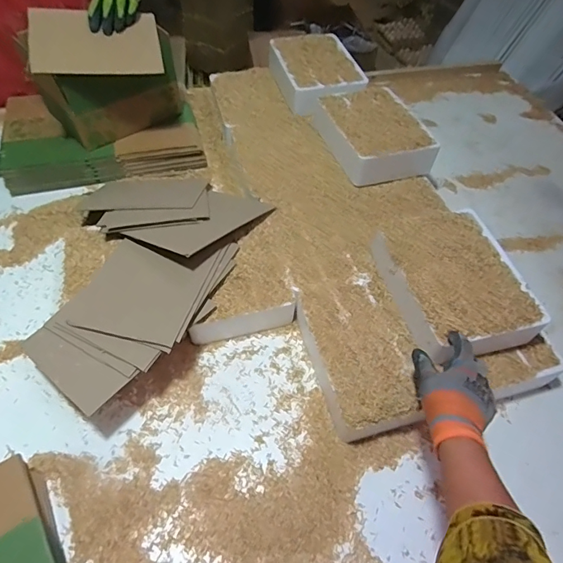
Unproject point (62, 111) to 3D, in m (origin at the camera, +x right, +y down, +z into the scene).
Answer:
(-0.462, -0.358, 0.895)

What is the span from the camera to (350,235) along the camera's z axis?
0.805 meters

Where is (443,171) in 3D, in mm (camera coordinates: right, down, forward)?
(407, -278, 1070)

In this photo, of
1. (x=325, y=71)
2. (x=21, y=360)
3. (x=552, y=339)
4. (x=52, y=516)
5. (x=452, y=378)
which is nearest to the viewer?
(x=452, y=378)

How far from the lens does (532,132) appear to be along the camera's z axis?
1.168 m

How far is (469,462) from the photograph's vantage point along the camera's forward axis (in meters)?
0.428

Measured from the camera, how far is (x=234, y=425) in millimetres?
658

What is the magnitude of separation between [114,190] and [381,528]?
0.823 meters

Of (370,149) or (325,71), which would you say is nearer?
(370,149)

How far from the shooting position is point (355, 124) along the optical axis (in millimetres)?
884

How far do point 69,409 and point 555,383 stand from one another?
0.803 meters

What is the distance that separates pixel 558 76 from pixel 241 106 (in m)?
1.504

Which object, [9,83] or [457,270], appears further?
[9,83]

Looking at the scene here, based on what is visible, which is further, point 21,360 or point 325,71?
point 325,71

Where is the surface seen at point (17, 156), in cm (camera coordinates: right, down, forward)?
(-57.1, -27.0, 92.0)

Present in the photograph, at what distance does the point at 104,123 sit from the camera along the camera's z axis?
915 millimetres

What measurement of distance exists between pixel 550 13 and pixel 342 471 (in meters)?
2.034

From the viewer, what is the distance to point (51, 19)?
2.694ft

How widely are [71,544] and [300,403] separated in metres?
0.361

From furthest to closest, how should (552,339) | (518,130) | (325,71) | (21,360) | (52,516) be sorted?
1. (518,130)
2. (325,71)
3. (552,339)
4. (21,360)
5. (52,516)

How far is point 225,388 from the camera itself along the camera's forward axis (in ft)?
2.288

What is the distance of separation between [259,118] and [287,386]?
642 mm

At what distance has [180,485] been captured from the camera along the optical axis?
1.984ft
